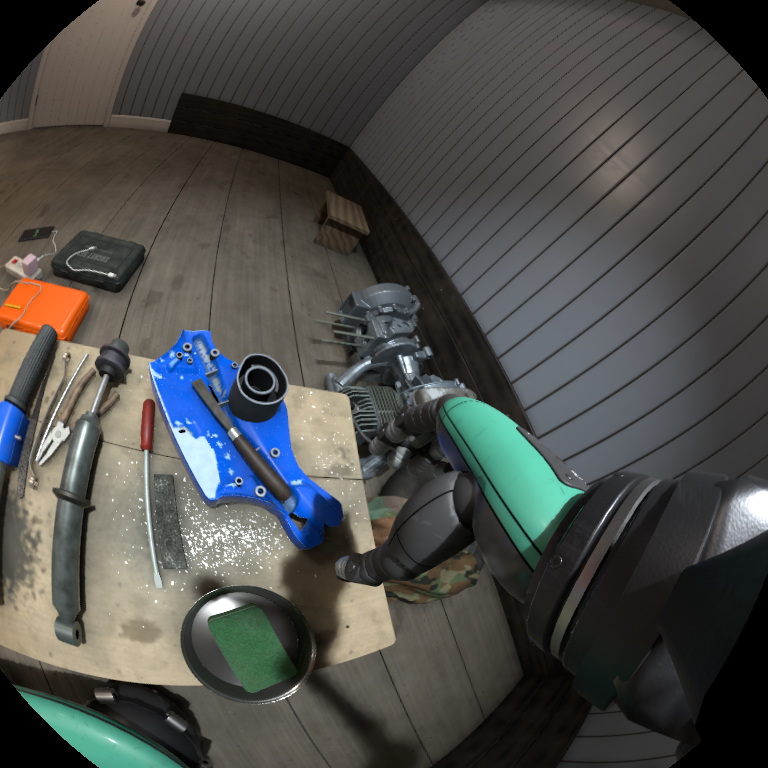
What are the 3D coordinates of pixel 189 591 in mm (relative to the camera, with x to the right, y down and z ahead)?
(-218, 233, 211)

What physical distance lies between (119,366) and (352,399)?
1.493ft

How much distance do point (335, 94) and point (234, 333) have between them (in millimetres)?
2128

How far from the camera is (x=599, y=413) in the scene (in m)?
0.638

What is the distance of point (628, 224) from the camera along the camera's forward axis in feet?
1.749

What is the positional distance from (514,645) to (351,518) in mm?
984

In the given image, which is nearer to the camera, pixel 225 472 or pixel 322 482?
pixel 225 472

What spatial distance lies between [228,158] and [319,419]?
2.020 m

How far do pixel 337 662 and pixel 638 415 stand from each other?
32.99 inches

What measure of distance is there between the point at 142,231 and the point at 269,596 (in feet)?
3.903

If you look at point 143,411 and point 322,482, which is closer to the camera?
point 143,411

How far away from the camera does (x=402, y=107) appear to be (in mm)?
1340

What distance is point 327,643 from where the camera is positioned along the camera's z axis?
0.851 feet

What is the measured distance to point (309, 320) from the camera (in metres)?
0.973

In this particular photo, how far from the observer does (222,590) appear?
0.692 ft

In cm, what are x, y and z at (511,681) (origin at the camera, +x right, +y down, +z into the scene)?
(46.6, 108.7, 56.9)

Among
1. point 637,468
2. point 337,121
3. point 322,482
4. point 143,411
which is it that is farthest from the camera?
point 337,121

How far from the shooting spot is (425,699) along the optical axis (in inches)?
17.23

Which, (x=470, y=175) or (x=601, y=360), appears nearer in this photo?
(x=601, y=360)

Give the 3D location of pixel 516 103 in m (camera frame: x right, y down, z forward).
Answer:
(0.588, -1.244, 0.742)

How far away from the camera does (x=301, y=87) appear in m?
1.237

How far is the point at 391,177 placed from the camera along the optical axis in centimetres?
138.9

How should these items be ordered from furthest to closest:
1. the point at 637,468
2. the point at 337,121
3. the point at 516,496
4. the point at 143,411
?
the point at 337,121
the point at 637,468
the point at 143,411
the point at 516,496
